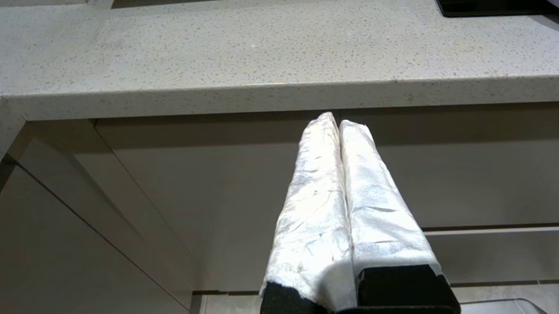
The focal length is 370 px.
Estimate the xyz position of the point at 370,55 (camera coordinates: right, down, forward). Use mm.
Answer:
(95, -104, 369)

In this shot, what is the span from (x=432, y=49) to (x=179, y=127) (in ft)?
0.951

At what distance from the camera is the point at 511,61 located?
1.119 feet

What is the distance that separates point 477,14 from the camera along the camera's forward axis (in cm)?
38.8

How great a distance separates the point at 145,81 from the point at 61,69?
0.104m

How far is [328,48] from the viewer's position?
38.3 centimetres

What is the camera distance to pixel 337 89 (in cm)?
36.1

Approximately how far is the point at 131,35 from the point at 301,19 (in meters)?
0.198

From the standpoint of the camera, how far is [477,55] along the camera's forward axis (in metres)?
0.352

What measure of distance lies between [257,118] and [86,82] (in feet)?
0.596

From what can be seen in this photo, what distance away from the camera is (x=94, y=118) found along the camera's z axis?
1.412ft

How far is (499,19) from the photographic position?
1.247 feet

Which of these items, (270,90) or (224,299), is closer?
(270,90)

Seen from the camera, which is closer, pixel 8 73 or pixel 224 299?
pixel 8 73

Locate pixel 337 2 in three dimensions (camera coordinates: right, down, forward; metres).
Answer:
(0.070, -0.184, 0.430)

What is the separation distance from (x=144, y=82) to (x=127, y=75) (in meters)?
0.023

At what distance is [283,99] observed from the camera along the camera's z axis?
1.246 ft

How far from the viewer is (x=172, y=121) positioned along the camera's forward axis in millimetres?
426

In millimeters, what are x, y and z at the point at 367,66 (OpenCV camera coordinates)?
(89, -91, 361)

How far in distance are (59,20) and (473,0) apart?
0.499 m
